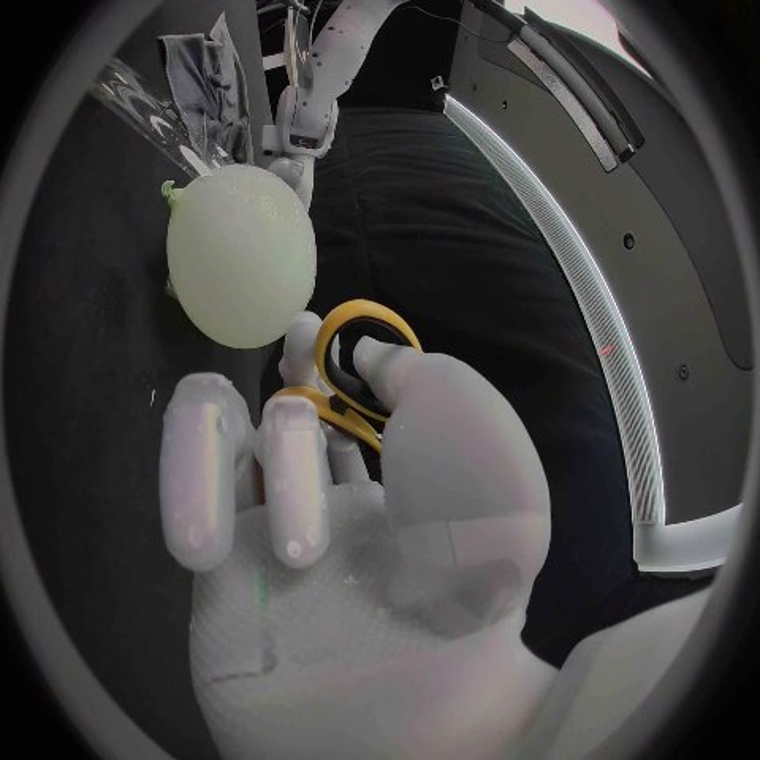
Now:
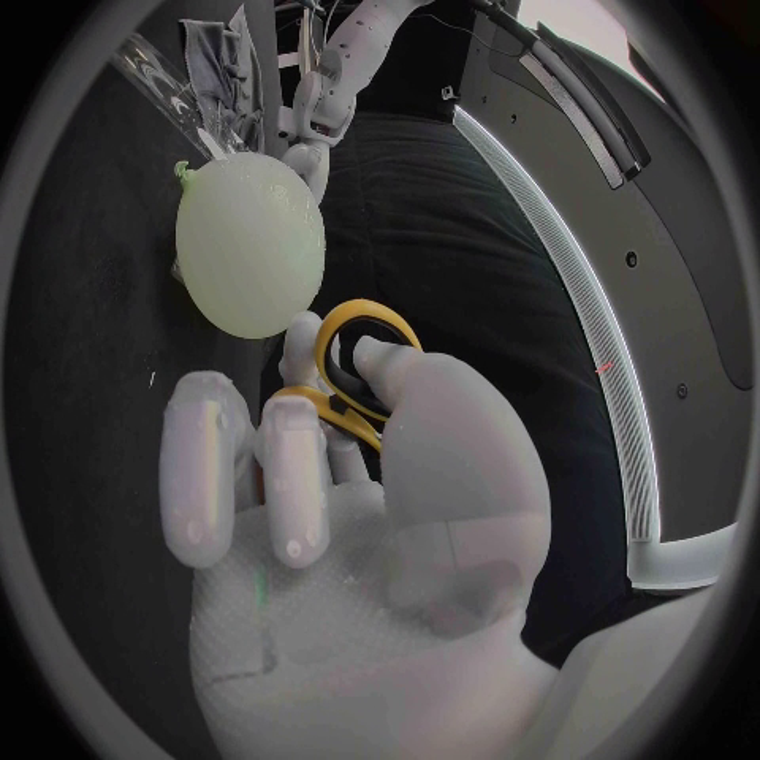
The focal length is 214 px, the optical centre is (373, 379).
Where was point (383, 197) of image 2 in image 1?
[377, 192]
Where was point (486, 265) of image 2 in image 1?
[483, 254]
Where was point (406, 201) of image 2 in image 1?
[399, 195]
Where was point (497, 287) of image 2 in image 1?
[495, 276]
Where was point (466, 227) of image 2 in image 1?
[461, 217]
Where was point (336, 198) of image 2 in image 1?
[329, 197]
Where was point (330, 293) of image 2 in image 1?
[327, 292]
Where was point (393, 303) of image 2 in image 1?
[391, 299]
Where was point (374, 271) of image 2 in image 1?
[370, 267]
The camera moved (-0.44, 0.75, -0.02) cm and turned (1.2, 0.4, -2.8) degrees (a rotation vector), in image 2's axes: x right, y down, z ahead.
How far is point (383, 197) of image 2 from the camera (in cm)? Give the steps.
Same point in image 1: (377, 192)
Lens distortion: too large to triangulate
Estimated depth: about 106.9 cm
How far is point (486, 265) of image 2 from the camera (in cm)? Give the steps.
Same point in image 1: (483, 254)
Lens distortion: too large to triangulate
Estimated depth: about 101.0 cm
